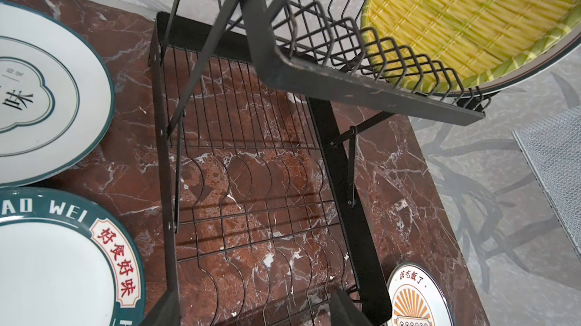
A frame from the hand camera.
Projected onto the approach axis, the distance from the fingertips to the black dish rack @ (256, 131) comes to 33.6 cm.
From the current fingertip position, the lettered plate @ (9, 91) is reached by moving 26.1 cm to the left, 3.4 cm up and 20.3 cm forward.
